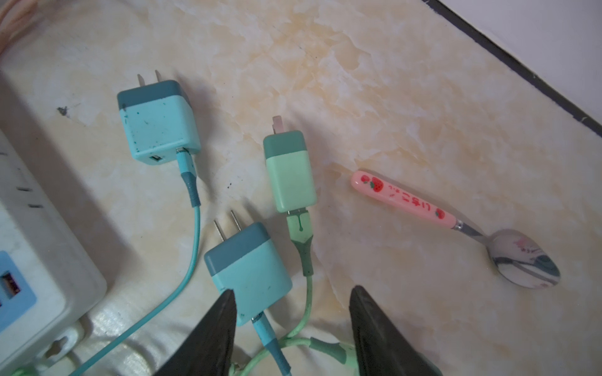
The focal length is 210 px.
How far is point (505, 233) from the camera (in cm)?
18.2
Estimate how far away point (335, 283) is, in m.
0.16
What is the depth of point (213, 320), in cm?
7.4
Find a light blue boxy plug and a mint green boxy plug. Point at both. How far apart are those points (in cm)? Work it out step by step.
Light blue boxy plug: pixel (155, 110), depth ~ 14.0 cm
Mint green boxy plug: pixel (285, 149), depth ~ 13.0 cm
Gap in the image plane ~ 9.0 cm
Depth gap = 14.0 - 13.0 = 1.0 cm
Distance = sqrt(gap in the image plane**2 + depth gap**2) = sqrt(9.0**2 + 1.0**2) = 9.1 cm
